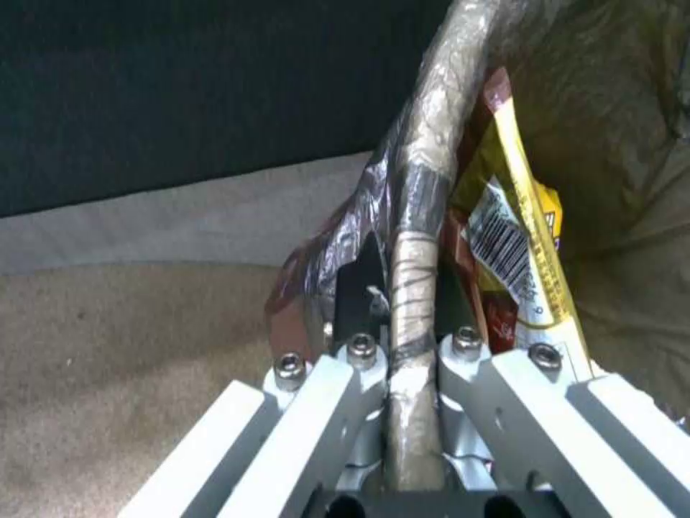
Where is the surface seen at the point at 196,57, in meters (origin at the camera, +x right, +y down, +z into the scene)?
(-0.091, -0.094, 0.215)

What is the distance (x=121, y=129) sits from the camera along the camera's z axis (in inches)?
8.82

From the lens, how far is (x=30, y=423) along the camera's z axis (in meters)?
0.350

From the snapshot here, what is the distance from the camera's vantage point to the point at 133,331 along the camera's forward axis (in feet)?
1.302

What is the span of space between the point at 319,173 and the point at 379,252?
8.04 inches

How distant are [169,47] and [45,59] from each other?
66 mm

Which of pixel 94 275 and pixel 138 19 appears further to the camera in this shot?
pixel 94 275

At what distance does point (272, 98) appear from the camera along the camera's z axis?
23.8 centimetres

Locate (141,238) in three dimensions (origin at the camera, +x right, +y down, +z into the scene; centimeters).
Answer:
(-23.1, -1.8, 39.9)

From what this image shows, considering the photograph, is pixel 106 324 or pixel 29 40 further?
pixel 106 324

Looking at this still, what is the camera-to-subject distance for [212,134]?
240 mm

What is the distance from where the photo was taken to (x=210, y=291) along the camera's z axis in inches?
16.59

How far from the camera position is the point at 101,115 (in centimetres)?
21.7

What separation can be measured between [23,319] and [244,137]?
0.354 meters

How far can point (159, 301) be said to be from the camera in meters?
0.415

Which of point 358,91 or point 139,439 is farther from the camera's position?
point 139,439

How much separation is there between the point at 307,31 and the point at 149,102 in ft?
0.345

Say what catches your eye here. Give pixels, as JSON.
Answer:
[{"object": "trash bin", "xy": [424, 173]}]
